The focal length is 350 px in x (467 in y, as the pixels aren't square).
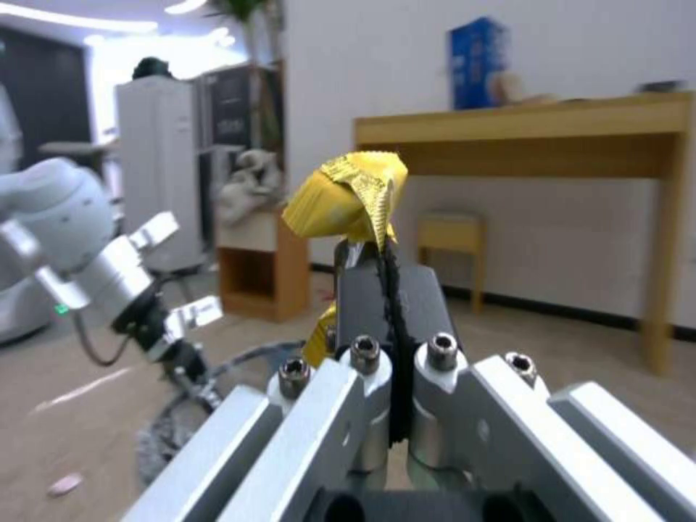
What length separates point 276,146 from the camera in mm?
3119

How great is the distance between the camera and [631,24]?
1.606m

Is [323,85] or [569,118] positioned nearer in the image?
[569,118]

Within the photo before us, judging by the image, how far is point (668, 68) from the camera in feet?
5.104

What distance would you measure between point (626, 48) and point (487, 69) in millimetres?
637

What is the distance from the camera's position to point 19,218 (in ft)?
1.277

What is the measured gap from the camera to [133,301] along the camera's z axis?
1.386 feet

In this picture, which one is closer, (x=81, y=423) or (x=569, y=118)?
(x=81, y=423)

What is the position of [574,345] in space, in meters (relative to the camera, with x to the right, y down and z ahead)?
(1.010, 0.272, 1.548)

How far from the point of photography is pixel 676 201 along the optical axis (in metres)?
1.258

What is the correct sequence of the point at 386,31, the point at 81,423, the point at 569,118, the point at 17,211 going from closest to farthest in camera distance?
the point at 17,211 < the point at 81,423 < the point at 569,118 < the point at 386,31

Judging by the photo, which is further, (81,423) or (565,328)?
(565,328)

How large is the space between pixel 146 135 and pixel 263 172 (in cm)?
111.4

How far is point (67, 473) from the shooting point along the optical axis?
90.3cm

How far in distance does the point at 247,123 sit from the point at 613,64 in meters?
2.758

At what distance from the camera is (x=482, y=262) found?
198.8 cm

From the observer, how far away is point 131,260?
1.418 feet

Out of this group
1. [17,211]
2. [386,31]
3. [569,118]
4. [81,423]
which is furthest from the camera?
[386,31]

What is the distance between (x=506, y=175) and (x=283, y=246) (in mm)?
1233

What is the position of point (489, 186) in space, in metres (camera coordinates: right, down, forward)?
(0.834, -0.336, 2.055)

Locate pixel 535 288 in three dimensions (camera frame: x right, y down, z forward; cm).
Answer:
(105.5, 10.6, 195.7)

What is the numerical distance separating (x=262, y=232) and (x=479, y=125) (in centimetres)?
109.9

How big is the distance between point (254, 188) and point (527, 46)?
5.013 ft
